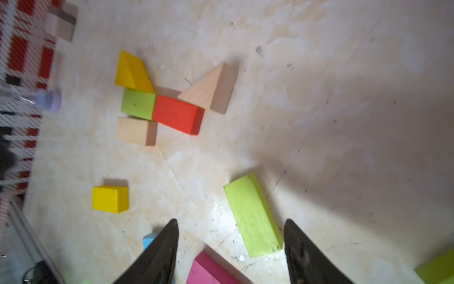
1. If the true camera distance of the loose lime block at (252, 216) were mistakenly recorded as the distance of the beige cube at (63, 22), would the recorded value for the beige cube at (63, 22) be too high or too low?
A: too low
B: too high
A
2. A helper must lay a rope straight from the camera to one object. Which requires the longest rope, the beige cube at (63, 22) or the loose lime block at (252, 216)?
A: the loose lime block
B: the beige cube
B
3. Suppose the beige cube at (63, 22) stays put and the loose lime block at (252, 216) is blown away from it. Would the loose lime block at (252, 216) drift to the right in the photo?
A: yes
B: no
A
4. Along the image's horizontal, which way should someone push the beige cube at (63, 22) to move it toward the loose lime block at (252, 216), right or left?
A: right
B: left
A
